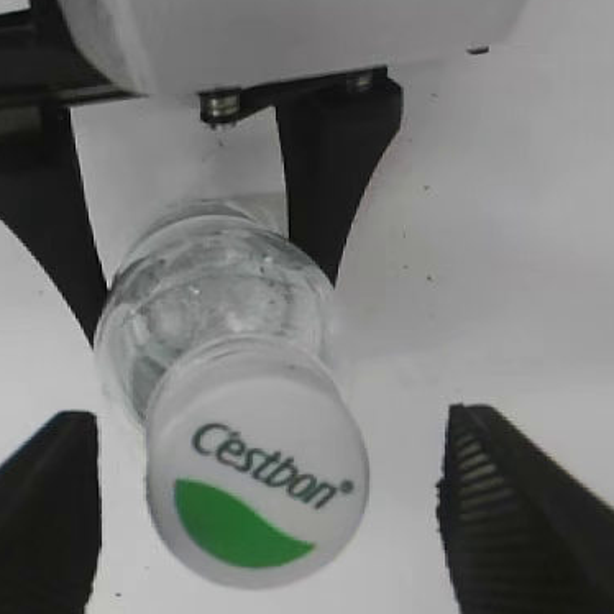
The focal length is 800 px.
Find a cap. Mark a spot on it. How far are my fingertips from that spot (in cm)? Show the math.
Where the fingertips would meet: at (276, 468), depth ~ 12.1 cm
Cap: at (256, 478), depth ~ 11.1 cm
Ahead = object depth - fingertip depth = 11.1 - 12.1 = -1.0 cm
Right of the fingertips ~ -0.3 cm
Down from the fingertips ~ -0.1 cm
Total distance = sqrt(ahead**2 + right**2 + down**2) = sqrt((-1.0)**2 + (-0.3)**2 + (-0.1)**2) = 1.0 cm
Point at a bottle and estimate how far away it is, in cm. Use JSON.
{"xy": [253, 427], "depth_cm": 11.0}
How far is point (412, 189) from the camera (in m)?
0.287
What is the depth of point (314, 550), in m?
0.113
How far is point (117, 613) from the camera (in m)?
0.299
